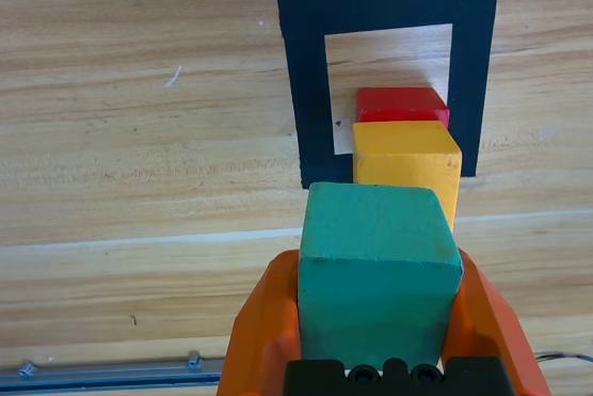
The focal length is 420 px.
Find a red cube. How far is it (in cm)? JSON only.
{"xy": [402, 105], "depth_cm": 19.0}
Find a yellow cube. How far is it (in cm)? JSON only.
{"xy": [407, 167], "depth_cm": 15.6}
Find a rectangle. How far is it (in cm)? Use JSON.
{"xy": [310, 108], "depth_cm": 22.3}
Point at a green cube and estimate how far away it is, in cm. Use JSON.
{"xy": [370, 273], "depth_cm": 10.6}
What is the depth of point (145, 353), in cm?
32.7
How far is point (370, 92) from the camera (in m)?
0.21
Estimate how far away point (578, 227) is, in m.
0.27
